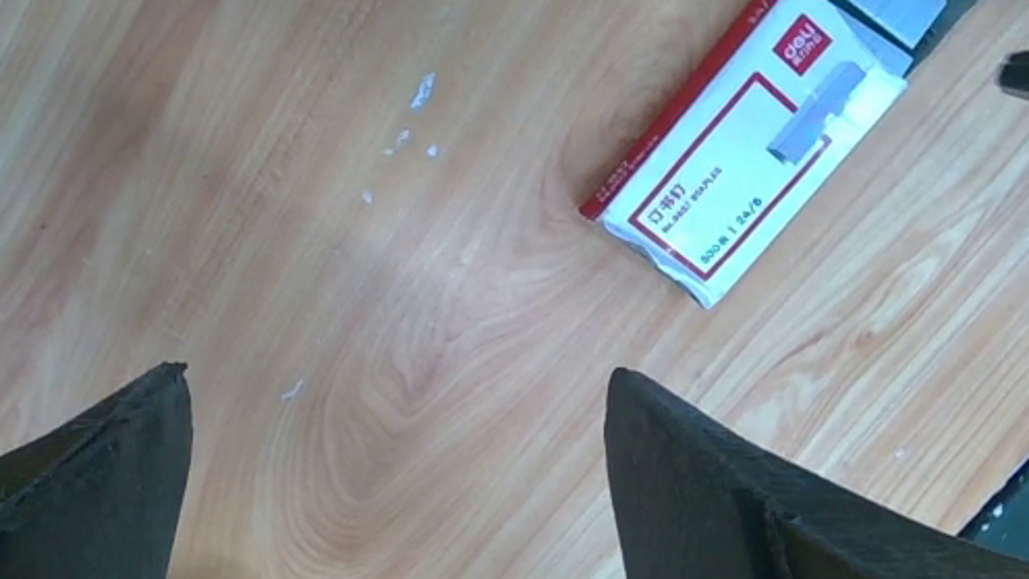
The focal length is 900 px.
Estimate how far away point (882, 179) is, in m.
0.221
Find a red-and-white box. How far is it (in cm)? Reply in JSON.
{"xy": [799, 79], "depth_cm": 19.7}
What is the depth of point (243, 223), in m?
0.205
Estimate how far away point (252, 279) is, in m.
0.210
